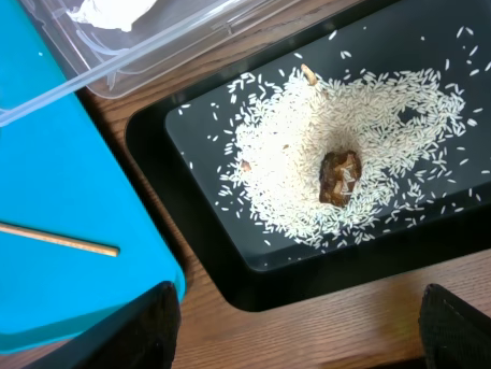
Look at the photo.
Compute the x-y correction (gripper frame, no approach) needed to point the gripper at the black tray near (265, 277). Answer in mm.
31 millimetres left, 150 millimetres down

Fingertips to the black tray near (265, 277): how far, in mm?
238 millimetres

